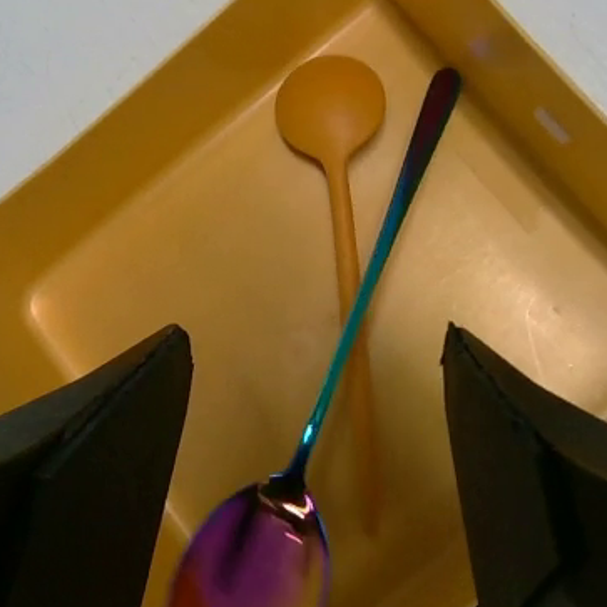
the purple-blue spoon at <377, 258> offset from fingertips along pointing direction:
70 millimeters
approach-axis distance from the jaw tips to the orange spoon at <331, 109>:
118 millimeters
